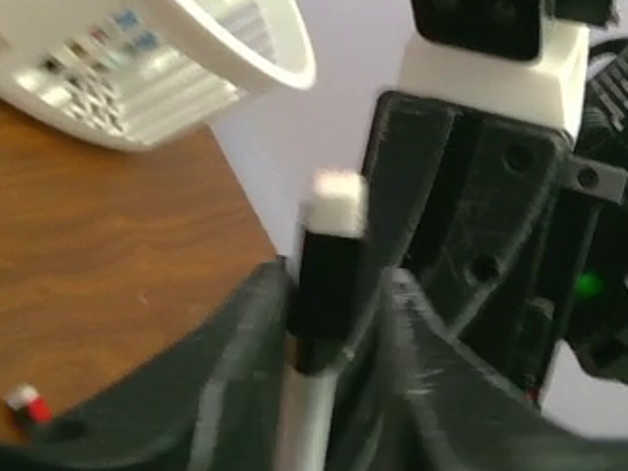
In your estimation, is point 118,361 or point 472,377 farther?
point 118,361

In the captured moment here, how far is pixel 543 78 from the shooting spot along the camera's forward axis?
0.719ft

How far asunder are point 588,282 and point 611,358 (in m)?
0.035

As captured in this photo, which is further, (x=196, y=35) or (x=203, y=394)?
(x=196, y=35)

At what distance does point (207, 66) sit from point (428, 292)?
364 millimetres

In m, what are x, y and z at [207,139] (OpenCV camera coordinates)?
(-0.114, -0.104, 0.818)

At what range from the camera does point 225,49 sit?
1.632 ft

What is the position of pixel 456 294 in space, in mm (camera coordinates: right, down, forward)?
(37, 15, 197)

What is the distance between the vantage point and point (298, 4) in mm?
860

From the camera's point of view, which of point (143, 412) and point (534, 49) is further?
point (534, 49)

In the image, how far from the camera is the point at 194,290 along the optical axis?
64.0 centimetres

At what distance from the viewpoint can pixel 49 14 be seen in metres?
0.466

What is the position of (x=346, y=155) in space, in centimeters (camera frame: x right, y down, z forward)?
(3.8, -9.2, 86.0)

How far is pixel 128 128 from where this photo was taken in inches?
23.45

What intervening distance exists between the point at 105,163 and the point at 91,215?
0.218 feet

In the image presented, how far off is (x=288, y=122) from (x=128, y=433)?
0.817m

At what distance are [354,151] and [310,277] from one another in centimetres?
72.6

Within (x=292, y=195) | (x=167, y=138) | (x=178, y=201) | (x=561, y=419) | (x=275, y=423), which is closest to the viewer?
(x=275, y=423)

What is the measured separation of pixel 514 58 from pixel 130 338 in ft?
1.250

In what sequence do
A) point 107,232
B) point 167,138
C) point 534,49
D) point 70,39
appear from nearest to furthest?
1. point 534,49
2. point 70,39
3. point 107,232
4. point 167,138

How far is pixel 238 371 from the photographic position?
0.099 m

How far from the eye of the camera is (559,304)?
22.8cm

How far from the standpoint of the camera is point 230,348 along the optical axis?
103mm
